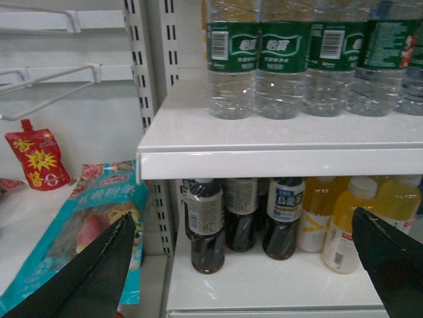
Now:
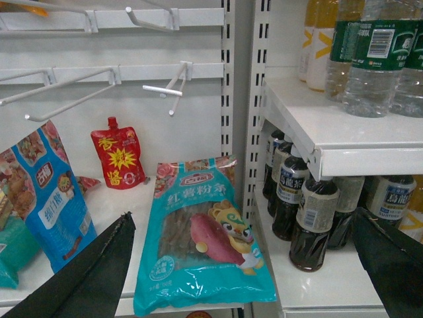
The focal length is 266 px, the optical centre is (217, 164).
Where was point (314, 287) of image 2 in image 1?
[207, 289]
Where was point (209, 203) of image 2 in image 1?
[110, 205]
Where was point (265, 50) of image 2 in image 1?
[175, 51]
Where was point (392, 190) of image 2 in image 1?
[279, 192]
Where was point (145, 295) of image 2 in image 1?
[13, 297]
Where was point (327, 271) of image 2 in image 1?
[225, 274]
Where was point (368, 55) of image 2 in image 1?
[212, 57]
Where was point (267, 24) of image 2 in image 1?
[173, 25]
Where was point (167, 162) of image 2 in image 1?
[94, 163]
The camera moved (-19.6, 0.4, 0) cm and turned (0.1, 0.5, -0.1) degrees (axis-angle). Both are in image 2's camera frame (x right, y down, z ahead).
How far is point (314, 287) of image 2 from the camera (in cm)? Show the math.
Match in image 1: (207, 289)
Lens distortion: small
Corrected for the turn = (207, 289) rotated by (-0.1, -0.5, 0.1) degrees = (204, 290)
Parallax in x = 204 - 314 = -110 px
Pixels from centre = 204 - 217 = -13 px
Depth = (focal length * move right - pixels from centre * move ahead) / parallax = (266 * (-19.6) - (-13) * 0) / (-110) = (-5213.6 - 0) / (-110) = -5213.6 / (-110) = 47.4 cm
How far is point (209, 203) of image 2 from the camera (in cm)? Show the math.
Match in image 1: (110, 205)
Lens distortion: small
Corrected for the turn = (110, 205) rotated by (-0.1, -0.5, 0.1) degrees = (107, 205)
Parallax in x = 107 - 209 = -102 px
Pixels from centre = 107 - 217 = -110 px
Depth = (focal length * move right - pixels from centre * move ahead) / parallax = (266 * (-19.6) - (-110) * 0) / (-102) = (-5213.6 - 0) / (-102) = -5213.6 / (-102) = 51.1 cm
